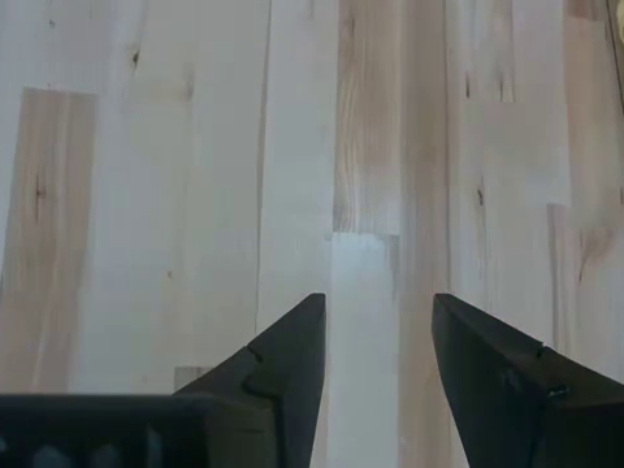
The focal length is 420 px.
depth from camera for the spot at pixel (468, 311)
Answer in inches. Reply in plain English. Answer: Seen from the camera, the spot at pixel (468, 311) lies at a depth of 3.6 inches.
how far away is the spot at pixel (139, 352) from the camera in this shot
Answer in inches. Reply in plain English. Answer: From the lens, the spot at pixel (139, 352) is about 9.3 inches away.
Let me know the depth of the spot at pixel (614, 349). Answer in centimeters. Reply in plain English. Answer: Measured from the camera, the spot at pixel (614, 349) is 28.2 centimeters away.
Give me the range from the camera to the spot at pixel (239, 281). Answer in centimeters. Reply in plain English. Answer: Measured from the camera, the spot at pixel (239, 281) is 24.9 centimeters away.
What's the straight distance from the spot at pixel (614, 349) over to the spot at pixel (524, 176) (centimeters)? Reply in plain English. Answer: The actual distance between the spot at pixel (614, 349) and the spot at pixel (524, 176) is close to 13.8 centimeters.
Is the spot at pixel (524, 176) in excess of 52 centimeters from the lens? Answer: No.
